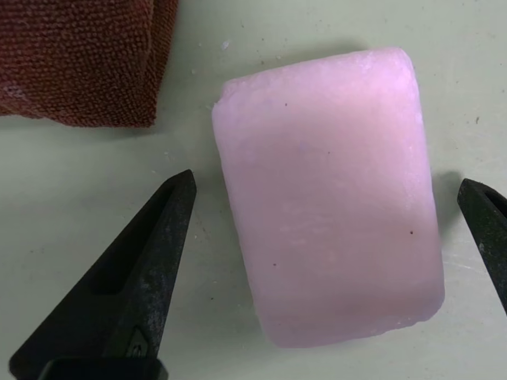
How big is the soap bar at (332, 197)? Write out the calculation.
Physical span ≈ 8.4 cm
Opposite edges: (306, 62), (360, 337)
Span in pixels = √((360 - 306)² + (337 - 62)²) = 280 px
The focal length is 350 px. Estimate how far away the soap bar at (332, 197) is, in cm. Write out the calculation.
Distance from the camera = focal length × physical span / span in pixels = 350 × 8.4 / 280 = 10.5 cm
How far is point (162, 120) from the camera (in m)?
0.123
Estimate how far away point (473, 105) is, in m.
0.125
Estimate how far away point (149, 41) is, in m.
0.090
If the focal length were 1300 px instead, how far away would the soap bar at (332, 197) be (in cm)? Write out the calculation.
Distance from the camera = focal length × physical span / span in pixels = 1300 × 8.4 / 280 = 39.0 cm
